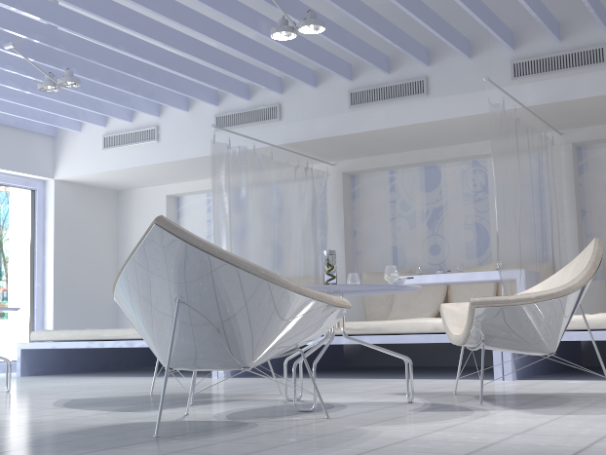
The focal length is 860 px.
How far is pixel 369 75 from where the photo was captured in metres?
7.32

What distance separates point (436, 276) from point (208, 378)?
192 centimetres

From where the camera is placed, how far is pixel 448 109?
6.94 metres

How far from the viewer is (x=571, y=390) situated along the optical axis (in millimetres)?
4583

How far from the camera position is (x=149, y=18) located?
20.2ft

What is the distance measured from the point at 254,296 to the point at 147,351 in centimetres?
640

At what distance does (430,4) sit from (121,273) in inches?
185

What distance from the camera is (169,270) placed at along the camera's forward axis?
10.0 feet

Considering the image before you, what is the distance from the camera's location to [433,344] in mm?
7881

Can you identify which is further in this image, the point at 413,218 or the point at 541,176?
the point at 413,218

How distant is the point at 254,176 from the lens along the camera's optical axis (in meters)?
7.31

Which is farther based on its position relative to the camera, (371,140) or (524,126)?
(371,140)

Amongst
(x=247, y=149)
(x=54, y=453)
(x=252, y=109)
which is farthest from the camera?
(x=252, y=109)

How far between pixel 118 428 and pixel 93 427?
12 cm

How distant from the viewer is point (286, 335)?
3.16 meters

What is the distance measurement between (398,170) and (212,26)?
284 cm

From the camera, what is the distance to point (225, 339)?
123 inches

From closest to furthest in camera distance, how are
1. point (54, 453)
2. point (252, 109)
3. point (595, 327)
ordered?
point (54, 453) → point (595, 327) → point (252, 109)

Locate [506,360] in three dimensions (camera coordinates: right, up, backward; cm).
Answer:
(129, -84, -550)

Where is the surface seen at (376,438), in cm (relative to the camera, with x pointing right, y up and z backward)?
(23, -67, -273)

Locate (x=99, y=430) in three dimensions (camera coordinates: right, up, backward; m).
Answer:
(-0.74, -0.74, -3.15)

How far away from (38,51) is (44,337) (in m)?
2.53

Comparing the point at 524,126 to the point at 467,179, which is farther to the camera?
the point at 467,179
